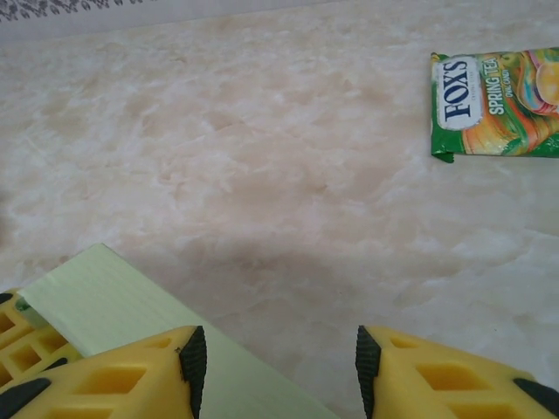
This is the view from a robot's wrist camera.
the spot at pixel [189, 22] camera distance ... 533 millimetres
closer to camera (the spot at pixel [277, 96] vs the spot at pixel [435, 250]) ... the spot at pixel [435, 250]
Euclidean distance the spot at pixel [274, 228] to the spot at pixel [435, 250] ... 122 millimetres
distance from camera to the spot at pixel [88, 135] ... 405 millimetres
lens-to-spot at pixel [431, 372] distance ... 70 millimetres
which farther the spot at pixel [274, 228] or the spot at pixel [374, 25] ... the spot at pixel [374, 25]
